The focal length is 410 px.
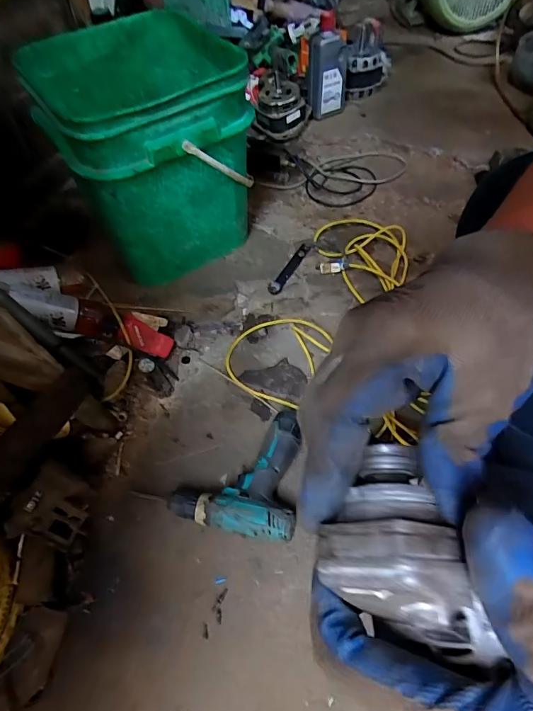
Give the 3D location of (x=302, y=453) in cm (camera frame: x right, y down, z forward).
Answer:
(5.9, 16.0, 67.2)

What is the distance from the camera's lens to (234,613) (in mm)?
543

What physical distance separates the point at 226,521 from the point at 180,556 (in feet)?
0.31

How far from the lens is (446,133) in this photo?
3.021 ft

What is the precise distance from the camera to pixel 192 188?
2.104 feet

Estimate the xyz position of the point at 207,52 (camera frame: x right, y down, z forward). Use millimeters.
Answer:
(-83, -431, 586)

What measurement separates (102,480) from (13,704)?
0.26 metres

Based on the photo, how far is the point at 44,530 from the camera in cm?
53.8

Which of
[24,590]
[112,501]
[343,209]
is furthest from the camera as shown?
[343,209]

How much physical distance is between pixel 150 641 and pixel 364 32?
3.611 ft

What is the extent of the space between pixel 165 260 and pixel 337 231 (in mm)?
359

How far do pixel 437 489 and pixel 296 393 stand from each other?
574mm

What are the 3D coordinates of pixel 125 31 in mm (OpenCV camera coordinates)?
(-190, -437, 556)

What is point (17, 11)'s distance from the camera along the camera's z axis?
0.63 meters

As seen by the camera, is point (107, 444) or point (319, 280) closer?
point (107, 444)

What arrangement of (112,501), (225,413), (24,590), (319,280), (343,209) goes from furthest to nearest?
1. (343,209)
2. (319,280)
3. (225,413)
4. (112,501)
5. (24,590)

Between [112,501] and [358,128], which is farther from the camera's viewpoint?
[358,128]

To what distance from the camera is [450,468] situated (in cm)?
16.2

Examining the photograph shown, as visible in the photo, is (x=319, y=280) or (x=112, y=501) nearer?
(x=112, y=501)

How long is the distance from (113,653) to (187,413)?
1.123 ft

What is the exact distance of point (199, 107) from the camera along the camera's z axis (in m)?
0.54

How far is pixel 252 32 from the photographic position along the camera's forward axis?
2.631ft

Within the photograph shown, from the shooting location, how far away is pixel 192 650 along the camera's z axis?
1.696 ft
